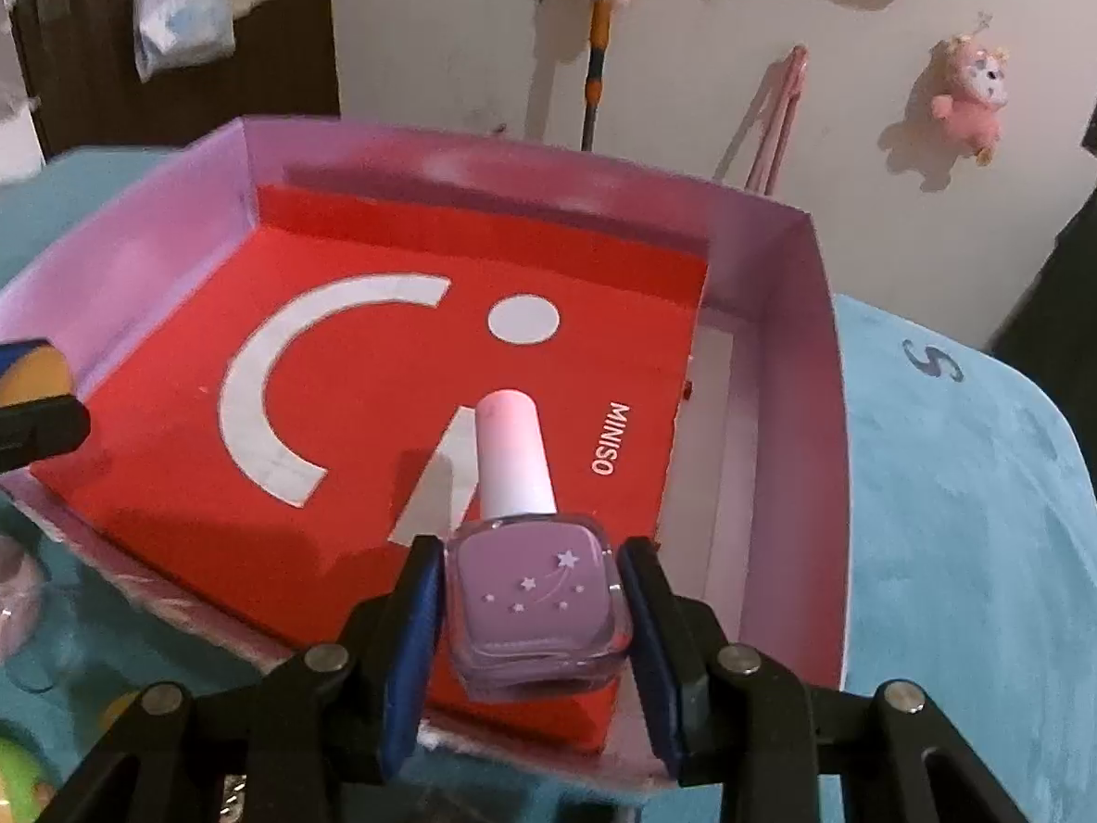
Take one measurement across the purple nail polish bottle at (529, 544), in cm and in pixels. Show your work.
Actual size: about 3.2 cm
Edges: (446, 562), (602, 529)
Size in pixels = sqrt((602 - 446)^2 + (562 - 529)^2) = 159 px
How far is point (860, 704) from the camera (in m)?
0.068
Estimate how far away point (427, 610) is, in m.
0.097
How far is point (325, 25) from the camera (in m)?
1.076
